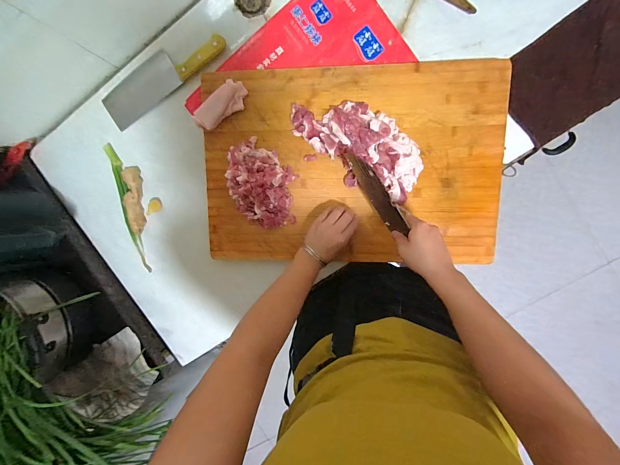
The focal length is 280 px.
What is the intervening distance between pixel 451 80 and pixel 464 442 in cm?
53.9

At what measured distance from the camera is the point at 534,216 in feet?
3.91

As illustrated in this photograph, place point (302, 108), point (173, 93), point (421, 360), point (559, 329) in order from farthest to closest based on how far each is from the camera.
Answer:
point (559, 329)
point (173, 93)
point (302, 108)
point (421, 360)

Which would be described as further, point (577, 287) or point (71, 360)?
point (577, 287)

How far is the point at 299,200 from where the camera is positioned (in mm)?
555

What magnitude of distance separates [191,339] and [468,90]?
78.0 centimetres

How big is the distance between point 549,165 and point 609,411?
130.5 centimetres

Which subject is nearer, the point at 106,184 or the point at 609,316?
the point at 106,184

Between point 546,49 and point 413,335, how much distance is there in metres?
0.57

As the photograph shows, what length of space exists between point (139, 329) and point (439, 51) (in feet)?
2.78

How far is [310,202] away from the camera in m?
0.56

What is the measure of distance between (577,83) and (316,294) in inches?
24.64

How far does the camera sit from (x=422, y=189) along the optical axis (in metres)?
0.53

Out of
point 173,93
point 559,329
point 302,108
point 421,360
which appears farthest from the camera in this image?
point 559,329

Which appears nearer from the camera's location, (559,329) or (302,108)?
(302,108)

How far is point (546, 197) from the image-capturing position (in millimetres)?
1199

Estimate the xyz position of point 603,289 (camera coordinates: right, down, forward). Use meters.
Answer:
(1.343, 0.263, 1.275)

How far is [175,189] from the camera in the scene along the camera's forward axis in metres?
0.62

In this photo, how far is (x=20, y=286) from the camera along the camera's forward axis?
50.3 centimetres

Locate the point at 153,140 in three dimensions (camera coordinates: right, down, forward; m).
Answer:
(-0.335, -0.198, 0.597)

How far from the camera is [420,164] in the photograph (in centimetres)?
51.3

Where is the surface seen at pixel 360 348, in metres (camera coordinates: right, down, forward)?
(0.073, 0.167, 0.402)

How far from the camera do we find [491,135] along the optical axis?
1.658 feet
